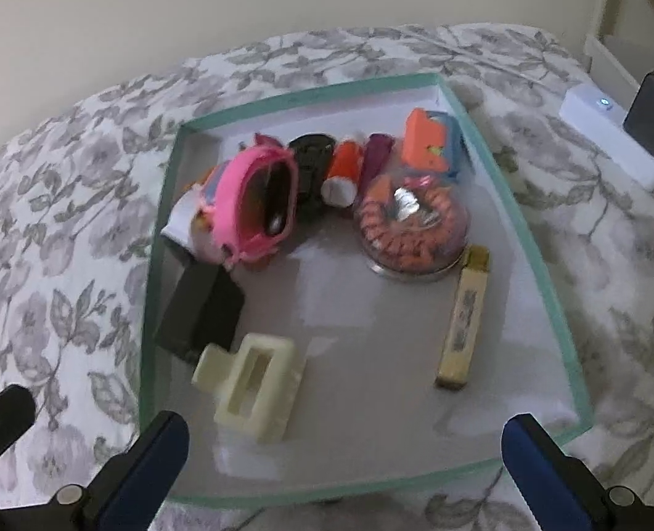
Operator: Is it more than 4 in from the camera to pixel (x=428, y=415)?
A) Yes B) No
Robot: A
Operator: In the actual world, pixel (x=346, y=64) is how far from pixel (x=412, y=84)?
A) 15.8 in B) 4.0 in C) 7.9 in D) 2.0 in
Robot: B
Operator: Need depth of pixel (x=265, y=95) from the camera.
A) 28.3 in B) 9.4 in C) 13.6 in D) 19.6 in
Robot: C
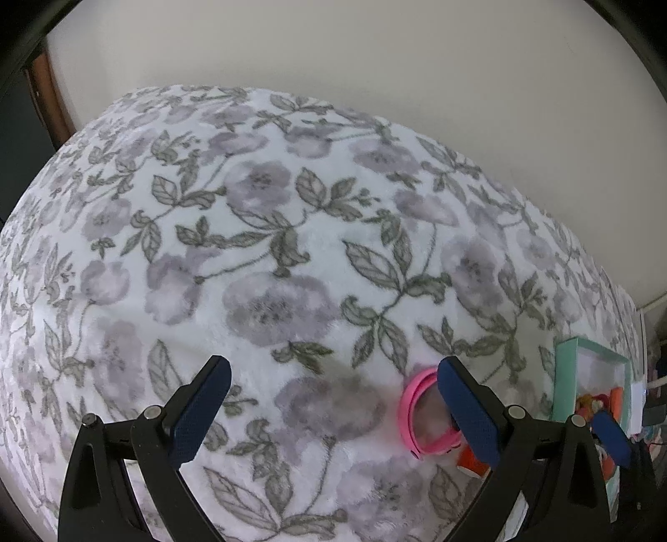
Operator: Is it more than 20 in from the camera to pixel (x=129, y=186)?
A) Yes B) No
Robot: B
Operator: In the actual world, pixel (x=435, y=278) is how far from pixel (x=421, y=291) in inches?
Robot: 0.7 in.
Operator: Need depth of pixel (x=204, y=300) from the camera.
A) 19.1 in B) 3.8 in C) 11.1 in D) 6.5 in
Robot: D
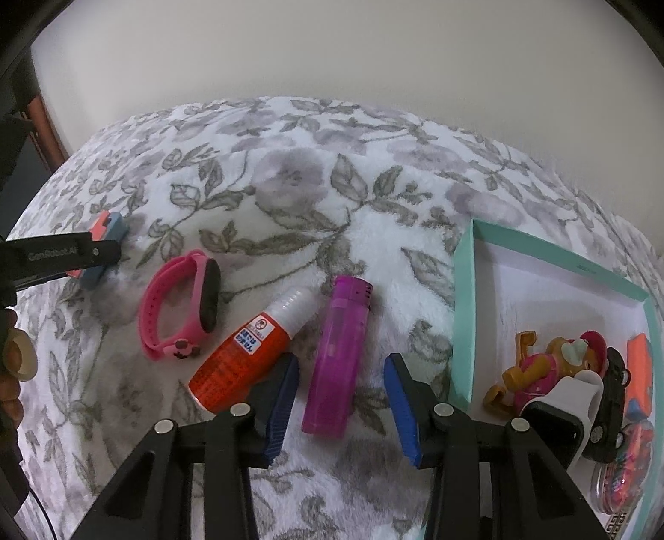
Operator: Is it more than 2.8 in from the camera to pixel (x=314, y=431)?
A) No B) Yes
Robot: B
Operator: In the actual world, pixel (x=312, y=343) is how far from pixel (x=188, y=188)?
A) 11.4 in B) 7.0 in C) 4.3 in D) 18.5 in
Robot: B
Operator: Need depth of pixel (x=312, y=343) from the camera.
A) 5.0 in B) 11.1 in C) 7.5 in
Robot: A
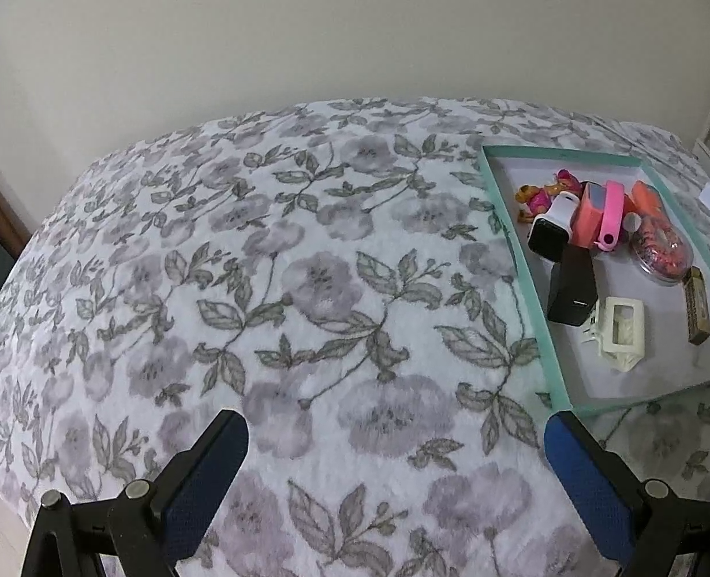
Operator: Is it more than 13 in from the camera to pixel (x=580, y=291)?
A) Yes B) No
Robot: B
Operator: In the actual world, pixel (x=185, y=483) is how far from pixel (x=580, y=291)?
A) 9.7 in B) 75.8 in C) 19.3 in D) 38.2 in
Robot: A
Operator: Need depth of pixel (x=251, y=518) from the camera.
A) 7.6 in B) 2.3 in C) 4.2 in D) 1.3 in
Robot: A
